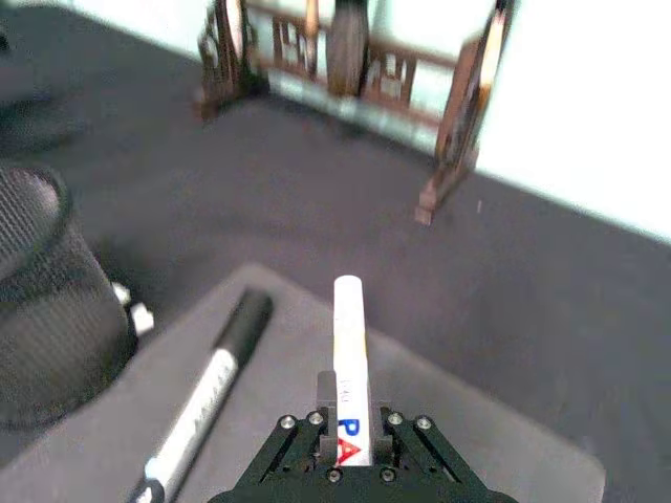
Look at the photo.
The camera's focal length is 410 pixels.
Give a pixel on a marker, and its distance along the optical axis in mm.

<348, 347>, 164 millimetres

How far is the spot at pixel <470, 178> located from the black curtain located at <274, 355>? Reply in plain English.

I can't spot any black curtain.

